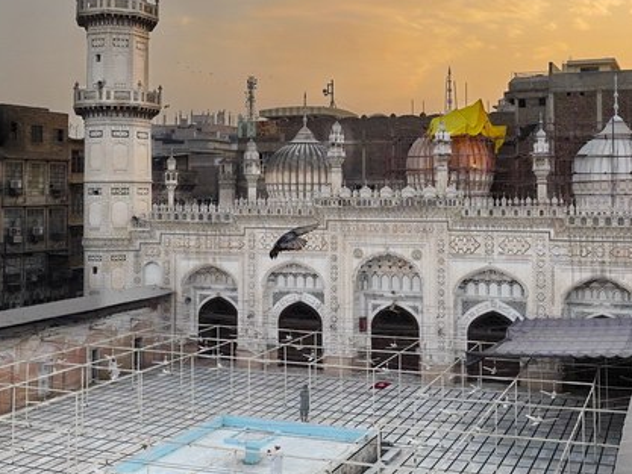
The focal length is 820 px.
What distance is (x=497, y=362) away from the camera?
28445 millimetres

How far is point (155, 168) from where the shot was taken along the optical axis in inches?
2008

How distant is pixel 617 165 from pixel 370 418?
1343cm

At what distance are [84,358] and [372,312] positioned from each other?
10.3 meters

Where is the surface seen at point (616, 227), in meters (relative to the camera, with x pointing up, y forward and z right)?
(0.30, 25.81, 9.61)

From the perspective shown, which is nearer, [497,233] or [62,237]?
[497,233]

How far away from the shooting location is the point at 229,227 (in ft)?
106

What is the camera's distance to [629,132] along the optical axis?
29915 millimetres

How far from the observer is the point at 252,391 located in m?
27.3

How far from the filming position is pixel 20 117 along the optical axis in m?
42.7

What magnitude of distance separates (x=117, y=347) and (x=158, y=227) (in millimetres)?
5038

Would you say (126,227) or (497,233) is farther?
(126,227)

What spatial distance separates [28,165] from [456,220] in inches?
977

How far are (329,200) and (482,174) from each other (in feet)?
23.6

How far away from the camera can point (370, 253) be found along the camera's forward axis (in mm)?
29628

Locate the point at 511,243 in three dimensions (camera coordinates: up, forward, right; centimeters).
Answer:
(-19, 2739, 661)

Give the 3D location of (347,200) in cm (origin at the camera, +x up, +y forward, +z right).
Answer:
(135, 2995, 120)

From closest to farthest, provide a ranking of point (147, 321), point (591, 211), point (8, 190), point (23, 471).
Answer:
1. point (23, 471)
2. point (591, 211)
3. point (147, 321)
4. point (8, 190)

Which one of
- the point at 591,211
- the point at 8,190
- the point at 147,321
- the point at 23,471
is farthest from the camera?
the point at 8,190

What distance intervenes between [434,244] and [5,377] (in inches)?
574

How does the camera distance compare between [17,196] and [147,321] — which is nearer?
[147,321]

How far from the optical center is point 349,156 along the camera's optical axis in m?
42.1

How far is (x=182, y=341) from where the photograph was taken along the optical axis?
1259 inches
